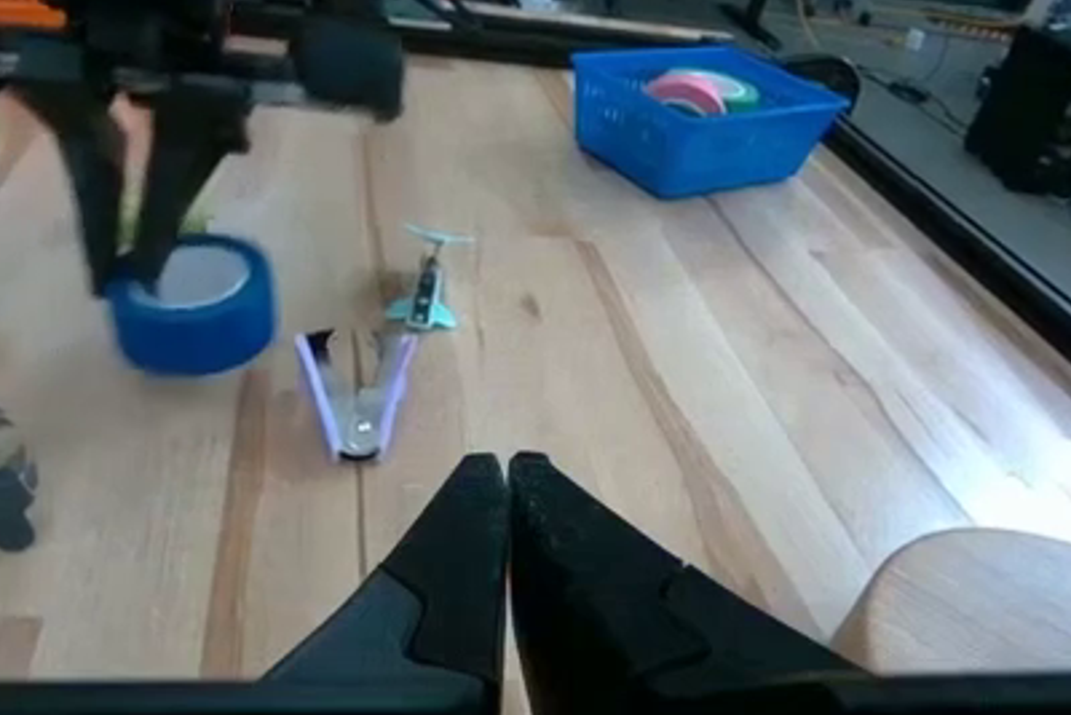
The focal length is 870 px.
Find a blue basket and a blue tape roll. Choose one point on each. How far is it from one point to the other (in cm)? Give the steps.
Blue basket: pixel (686, 156), depth ≈ 50.8 cm
Blue tape roll: pixel (196, 330), depth ≈ 27.9 cm
Offset across the image ≈ 24.8 cm
Depth offset = 50.8 − 27.9 = 22.9 cm
Distance = √(offset across the image² + depth offset²) = √(24.8² + 22.9²) = 33.8 cm
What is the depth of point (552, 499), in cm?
9.0
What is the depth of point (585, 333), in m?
0.393
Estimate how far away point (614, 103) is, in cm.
53.7
